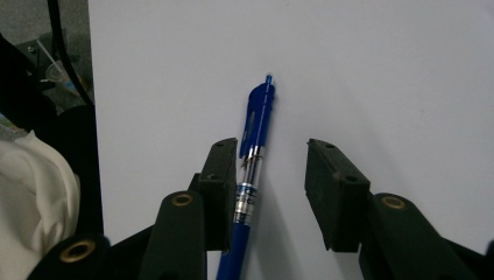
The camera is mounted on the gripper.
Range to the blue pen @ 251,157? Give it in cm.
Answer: 14.0 cm
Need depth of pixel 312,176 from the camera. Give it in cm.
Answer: 9.9 cm
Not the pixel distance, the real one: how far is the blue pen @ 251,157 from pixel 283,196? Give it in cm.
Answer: 2.8 cm
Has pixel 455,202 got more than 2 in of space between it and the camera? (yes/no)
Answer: yes
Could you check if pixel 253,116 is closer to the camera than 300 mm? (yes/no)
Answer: yes
